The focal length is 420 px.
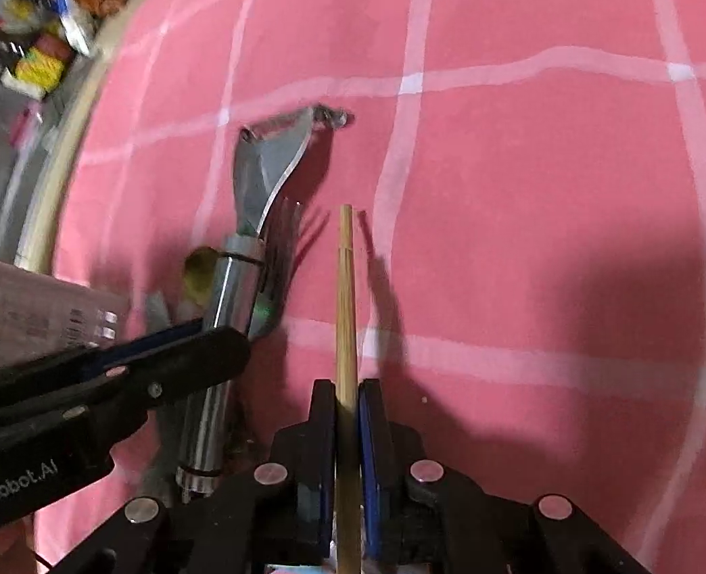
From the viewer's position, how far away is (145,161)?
0.773ft

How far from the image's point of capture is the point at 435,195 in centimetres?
13.5

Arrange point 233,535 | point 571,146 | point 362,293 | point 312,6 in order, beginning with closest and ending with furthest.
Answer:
point 233,535
point 571,146
point 362,293
point 312,6

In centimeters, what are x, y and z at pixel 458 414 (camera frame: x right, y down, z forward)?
(3.1, 3.8, 11.7)

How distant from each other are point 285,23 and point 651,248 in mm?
196

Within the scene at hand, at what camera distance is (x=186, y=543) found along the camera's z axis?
62 mm

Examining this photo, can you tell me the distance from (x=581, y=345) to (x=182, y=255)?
18.3 centimetres

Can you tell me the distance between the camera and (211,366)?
13.6cm

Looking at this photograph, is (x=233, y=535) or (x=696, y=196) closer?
(x=233, y=535)

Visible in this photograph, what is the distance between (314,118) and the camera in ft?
0.52

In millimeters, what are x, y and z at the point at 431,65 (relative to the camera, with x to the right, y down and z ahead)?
(31, -87, 145)

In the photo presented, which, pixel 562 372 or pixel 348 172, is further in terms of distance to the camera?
pixel 348 172

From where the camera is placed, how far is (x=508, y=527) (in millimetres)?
68

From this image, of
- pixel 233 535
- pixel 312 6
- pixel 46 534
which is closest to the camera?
pixel 233 535

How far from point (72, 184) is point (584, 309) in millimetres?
372

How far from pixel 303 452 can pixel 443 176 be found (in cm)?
9.8

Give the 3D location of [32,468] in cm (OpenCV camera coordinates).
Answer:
(-7.4, 4.2, 6.8)

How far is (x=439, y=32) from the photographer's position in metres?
0.14

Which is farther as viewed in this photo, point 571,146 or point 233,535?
point 571,146

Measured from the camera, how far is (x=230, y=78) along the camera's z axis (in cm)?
20.0

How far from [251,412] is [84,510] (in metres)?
0.20

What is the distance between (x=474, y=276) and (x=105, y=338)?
21.1cm

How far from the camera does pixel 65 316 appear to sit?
7.61 inches
